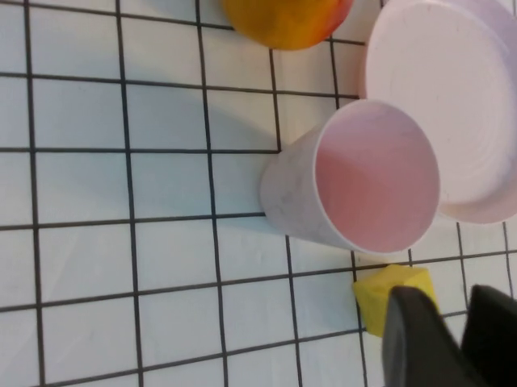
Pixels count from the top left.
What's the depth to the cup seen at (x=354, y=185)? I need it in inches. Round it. 12
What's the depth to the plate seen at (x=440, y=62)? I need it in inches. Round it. 15
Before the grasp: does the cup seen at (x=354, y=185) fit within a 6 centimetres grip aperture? No
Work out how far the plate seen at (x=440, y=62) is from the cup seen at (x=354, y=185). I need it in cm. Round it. 14
